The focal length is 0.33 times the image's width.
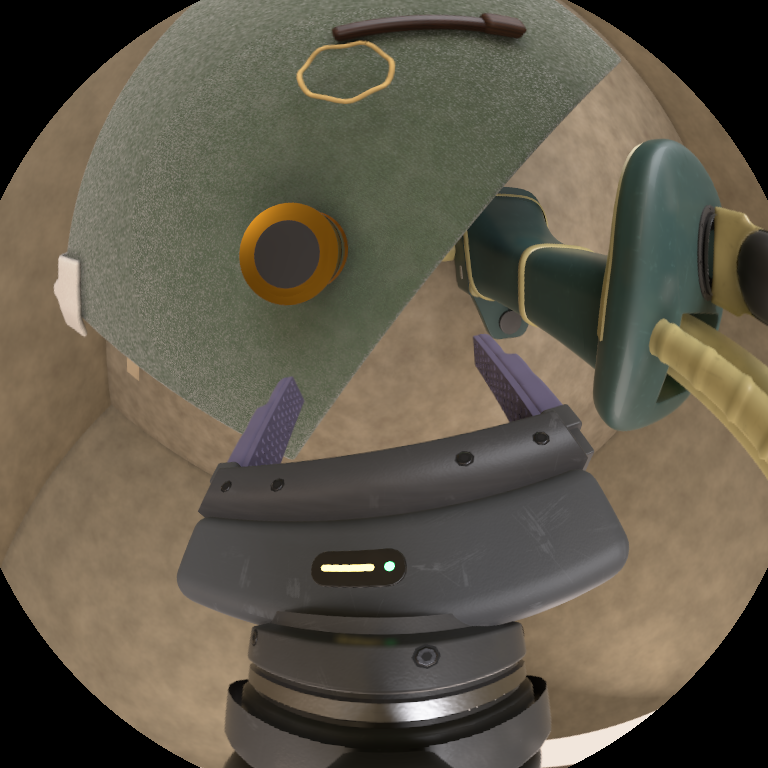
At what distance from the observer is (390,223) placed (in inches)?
13.73

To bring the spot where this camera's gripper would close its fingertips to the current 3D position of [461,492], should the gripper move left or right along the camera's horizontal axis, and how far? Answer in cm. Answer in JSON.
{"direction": "right", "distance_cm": 1.7}

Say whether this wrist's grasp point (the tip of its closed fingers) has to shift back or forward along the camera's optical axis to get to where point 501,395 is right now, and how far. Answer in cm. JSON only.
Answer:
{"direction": "back", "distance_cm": 4.2}

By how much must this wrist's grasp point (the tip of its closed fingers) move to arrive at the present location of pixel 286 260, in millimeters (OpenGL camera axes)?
(-122, 147, -129)

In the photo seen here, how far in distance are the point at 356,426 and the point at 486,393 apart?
0.784m

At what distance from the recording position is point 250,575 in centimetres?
4.0

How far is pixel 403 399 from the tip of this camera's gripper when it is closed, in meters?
1.258

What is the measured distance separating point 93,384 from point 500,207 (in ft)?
9.180

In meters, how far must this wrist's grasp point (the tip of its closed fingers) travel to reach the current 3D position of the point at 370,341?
0.312

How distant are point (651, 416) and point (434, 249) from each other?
0.443m

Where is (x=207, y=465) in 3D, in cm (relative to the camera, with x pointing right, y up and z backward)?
(-149.6, -69.1, -174.1)

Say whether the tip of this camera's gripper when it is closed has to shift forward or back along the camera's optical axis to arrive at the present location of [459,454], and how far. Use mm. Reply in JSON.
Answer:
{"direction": "back", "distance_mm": 94}

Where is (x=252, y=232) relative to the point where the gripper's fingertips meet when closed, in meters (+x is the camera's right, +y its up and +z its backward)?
(-0.167, 0.184, -0.105)

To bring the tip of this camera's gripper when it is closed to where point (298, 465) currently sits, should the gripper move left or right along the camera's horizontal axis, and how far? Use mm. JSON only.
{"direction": "left", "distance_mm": 24}

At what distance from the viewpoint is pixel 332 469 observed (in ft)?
0.213

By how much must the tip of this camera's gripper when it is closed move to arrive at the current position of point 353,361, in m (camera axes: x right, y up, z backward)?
(-0.056, 0.034, -0.324)

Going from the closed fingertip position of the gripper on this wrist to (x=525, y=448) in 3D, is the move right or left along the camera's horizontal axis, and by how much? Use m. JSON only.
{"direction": "right", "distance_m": 0.035}

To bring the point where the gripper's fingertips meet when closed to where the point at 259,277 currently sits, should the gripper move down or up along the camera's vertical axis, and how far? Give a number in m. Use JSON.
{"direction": "up", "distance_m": 0.131}

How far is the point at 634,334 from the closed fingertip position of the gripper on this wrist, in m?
0.270

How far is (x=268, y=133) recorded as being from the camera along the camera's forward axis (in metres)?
0.246
